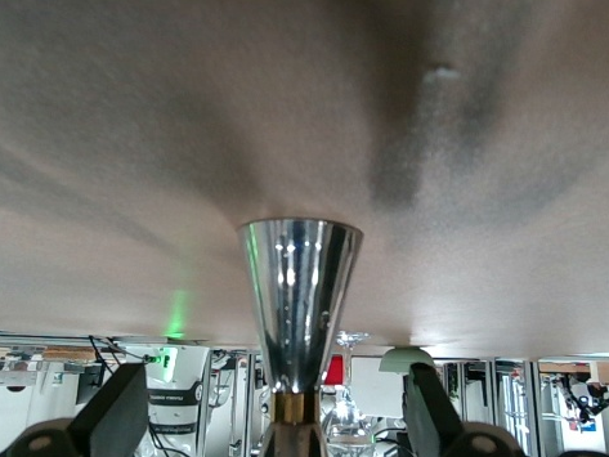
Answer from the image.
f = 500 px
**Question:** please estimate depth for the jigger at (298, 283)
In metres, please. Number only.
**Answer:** 0.148

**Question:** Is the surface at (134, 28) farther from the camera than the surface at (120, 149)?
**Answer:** nope

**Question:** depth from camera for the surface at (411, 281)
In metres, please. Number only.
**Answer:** 0.241

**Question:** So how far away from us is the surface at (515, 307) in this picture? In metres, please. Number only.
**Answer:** 0.322

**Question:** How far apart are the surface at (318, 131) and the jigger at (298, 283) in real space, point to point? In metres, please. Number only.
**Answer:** 0.068

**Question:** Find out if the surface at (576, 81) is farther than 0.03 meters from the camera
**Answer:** yep

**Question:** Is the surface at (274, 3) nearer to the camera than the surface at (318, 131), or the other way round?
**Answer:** surface at (274, 3)

